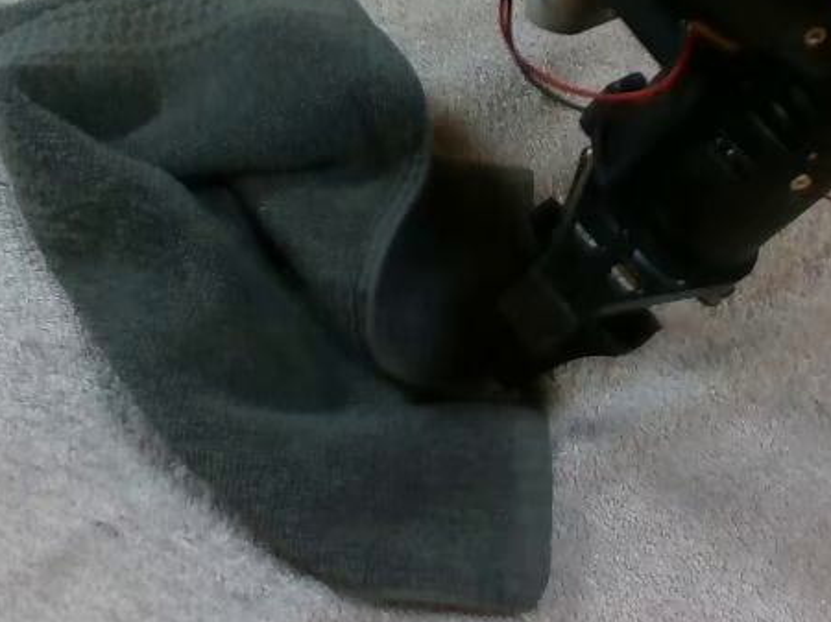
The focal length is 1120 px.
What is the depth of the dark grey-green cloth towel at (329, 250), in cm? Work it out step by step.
True size ≈ 14.2 cm
Edge pixels: (129, 388), (458, 162)
Size in pixels = √((458 - 129)² + (388 - 162)²) = 399 px
Distance = focal length · true size / size in pixels = 1120 · 14.2 / 399 = 39.9 cm
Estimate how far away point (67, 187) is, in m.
0.352
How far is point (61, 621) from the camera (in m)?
0.320
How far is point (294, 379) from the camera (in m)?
0.362
